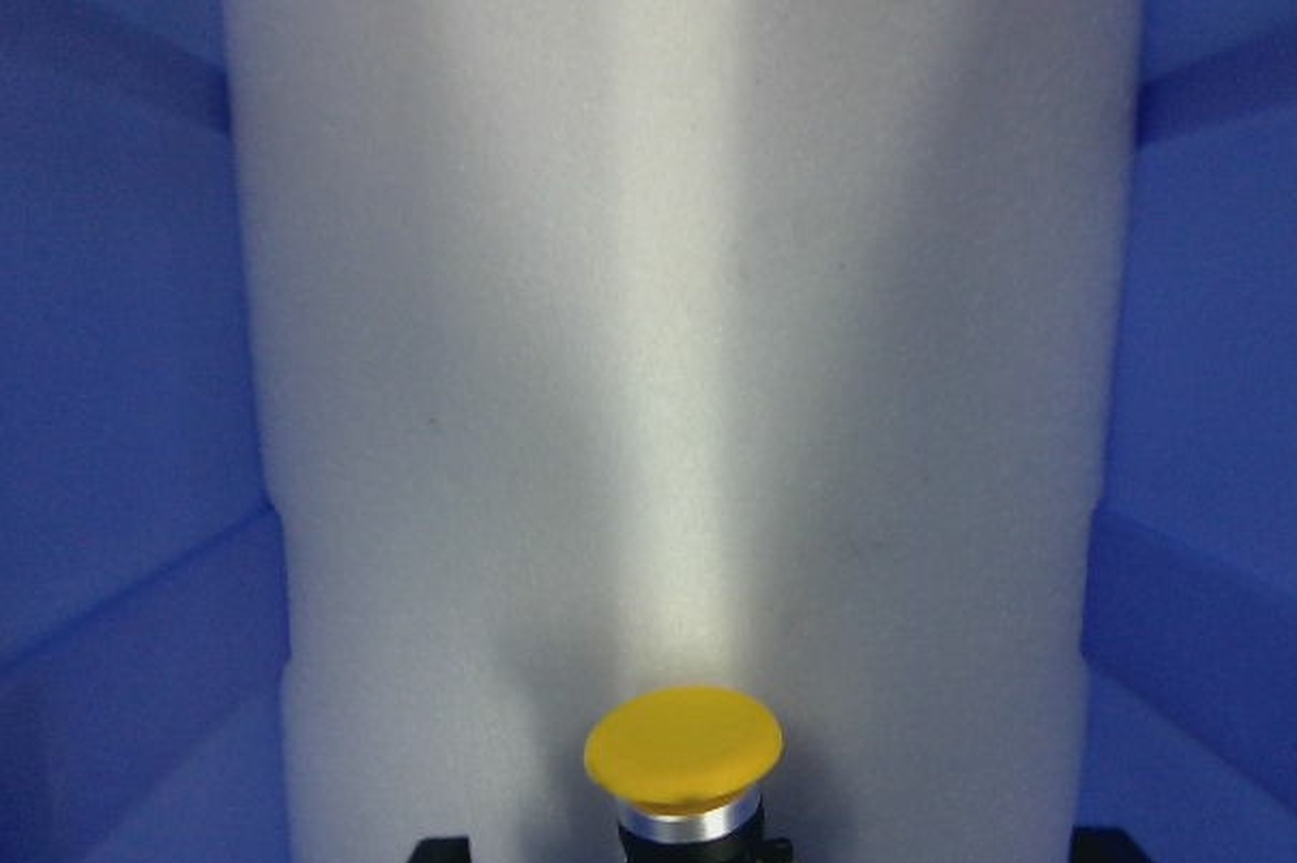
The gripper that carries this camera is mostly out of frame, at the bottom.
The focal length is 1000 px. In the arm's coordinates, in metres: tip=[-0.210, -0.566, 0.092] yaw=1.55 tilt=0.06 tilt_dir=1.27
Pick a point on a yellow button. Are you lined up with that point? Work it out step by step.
Yellow button: at (679, 750)
Going straight down, the gripper lands at: (745, 783)
Gap right in the image: about -0.012 m
Gap up in the image: about 0.004 m
Image right, in the arm's axes = (cos(yaw), sin(yaw)) = (cos(1.55), sin(1.55)) = (0.021, 1.000)
Image up, in the arm's axes = (-sin(yaw), cos(yaw)) = (-1.000, 0.021)
Move = gap right * image right + gap up * image up = -0.012 * (0.021, 1.000) + 0.004 * (-1.000, 0.021) = (-0.004, -0.012) m
Goal = tip + move = (-0.210, -0.566) + (-0.004, -0.012) = (-0.214, -0.578) m
Distance to move = sqrt((-0.004)^2 + (-0.012)^2) = 0.013 m
Lined up (within 0.02 m)? 0.013 < 0.02, so yes
